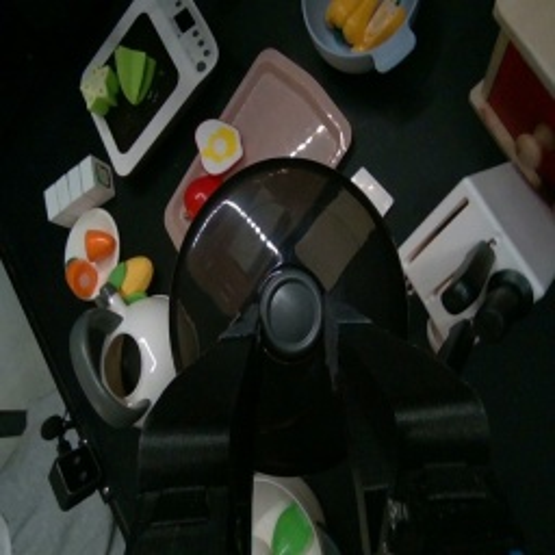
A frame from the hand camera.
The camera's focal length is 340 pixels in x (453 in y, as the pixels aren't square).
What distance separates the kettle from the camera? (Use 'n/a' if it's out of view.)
approx. 38.0 centimetres

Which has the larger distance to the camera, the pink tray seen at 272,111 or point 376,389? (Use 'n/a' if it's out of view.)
the pink tray seen at 272,111

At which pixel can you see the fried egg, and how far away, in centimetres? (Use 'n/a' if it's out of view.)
220,146, 40.5 centimetres

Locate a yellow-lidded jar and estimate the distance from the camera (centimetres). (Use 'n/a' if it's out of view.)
n/a

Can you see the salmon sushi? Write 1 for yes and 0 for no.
0

